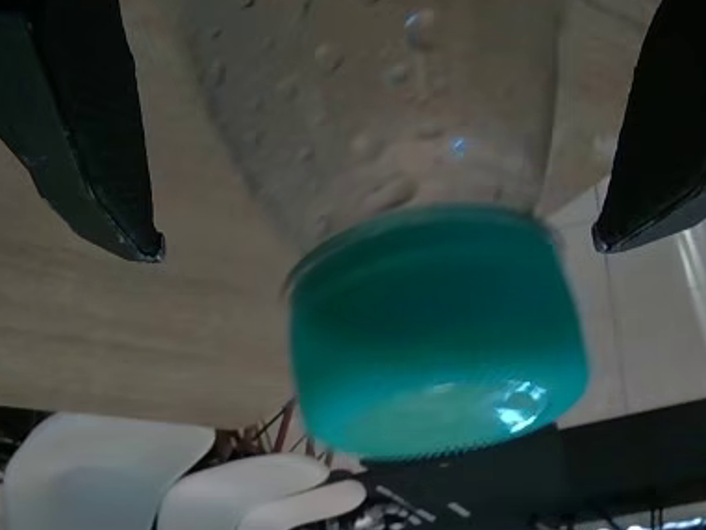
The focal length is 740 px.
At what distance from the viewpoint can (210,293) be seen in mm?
453

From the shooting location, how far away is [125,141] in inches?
3.62

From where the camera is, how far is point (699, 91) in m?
0.085

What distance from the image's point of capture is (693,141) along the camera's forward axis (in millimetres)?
86

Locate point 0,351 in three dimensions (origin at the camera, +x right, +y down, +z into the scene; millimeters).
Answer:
(-239, 58, 488)

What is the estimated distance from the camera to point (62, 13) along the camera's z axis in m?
0.071

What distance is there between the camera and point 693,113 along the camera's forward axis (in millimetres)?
86

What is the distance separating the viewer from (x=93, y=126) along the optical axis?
0.081 metres

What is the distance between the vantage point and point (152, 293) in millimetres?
446

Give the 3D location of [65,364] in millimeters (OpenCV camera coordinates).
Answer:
(-205, 70, 516)

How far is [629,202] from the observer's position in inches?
4.20
